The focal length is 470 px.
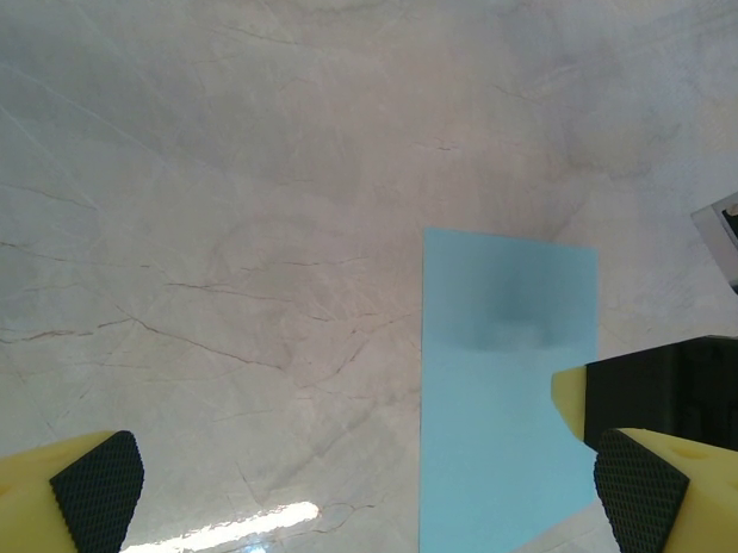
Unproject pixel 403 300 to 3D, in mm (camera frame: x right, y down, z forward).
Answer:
(17, 12, 227)

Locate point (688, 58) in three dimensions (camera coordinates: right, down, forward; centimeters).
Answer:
(34.4, -23.4, 50.4)

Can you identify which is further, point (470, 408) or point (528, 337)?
point (528, 337)

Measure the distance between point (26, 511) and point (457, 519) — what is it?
0.233 meters

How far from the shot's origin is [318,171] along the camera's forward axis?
0.197 m

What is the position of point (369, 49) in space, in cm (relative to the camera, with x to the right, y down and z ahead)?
(0.0, -10.5, 21.5)

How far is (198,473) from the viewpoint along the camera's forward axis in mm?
163

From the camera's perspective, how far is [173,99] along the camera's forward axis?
159 mm

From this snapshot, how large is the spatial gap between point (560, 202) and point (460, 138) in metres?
0.109

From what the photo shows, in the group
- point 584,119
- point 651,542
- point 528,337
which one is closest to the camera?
point 651,542

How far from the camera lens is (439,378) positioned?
9.59 inches

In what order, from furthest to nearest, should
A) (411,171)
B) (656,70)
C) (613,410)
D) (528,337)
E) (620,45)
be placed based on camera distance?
1. (656,70)
2. (620,45)
3. (528,337)
4. (411,171)
5. (613,410)

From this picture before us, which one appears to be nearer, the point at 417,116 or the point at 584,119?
the point at 417,116

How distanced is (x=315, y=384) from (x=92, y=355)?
3.33 inches

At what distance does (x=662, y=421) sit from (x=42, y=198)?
0.234 metres

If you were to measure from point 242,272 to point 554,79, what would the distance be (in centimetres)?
26.6

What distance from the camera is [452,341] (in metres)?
0.250

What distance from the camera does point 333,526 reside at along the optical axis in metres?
0.200

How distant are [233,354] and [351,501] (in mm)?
89

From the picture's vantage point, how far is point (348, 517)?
0.205 metres

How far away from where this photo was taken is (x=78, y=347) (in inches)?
5.51

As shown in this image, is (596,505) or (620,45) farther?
(620,45)

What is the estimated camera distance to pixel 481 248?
26.7cm
